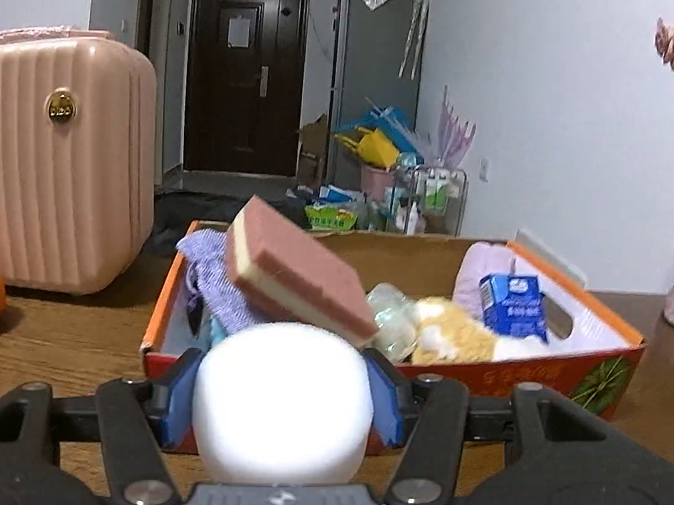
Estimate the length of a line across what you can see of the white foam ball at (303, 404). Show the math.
Physical size ≈ 4.8 cm
Endpoints: (192, 404), (372, 404)
Size in the image = 372 − 192 = 180 px
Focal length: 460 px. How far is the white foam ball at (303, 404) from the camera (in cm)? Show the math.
Distance from the camera = focal length × physical size ÷ size in the image = 460 × 4.8 ÷ 180 = 12.3 cm
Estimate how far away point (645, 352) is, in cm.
36.8
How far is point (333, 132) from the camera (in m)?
2.893
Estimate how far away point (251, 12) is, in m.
4.291
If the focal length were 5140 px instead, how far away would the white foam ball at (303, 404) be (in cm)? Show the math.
Distance from the camera = focal length × physical size ÷ size in the image = 5140 × 4.8 ÷ 180 = 137.1 cm
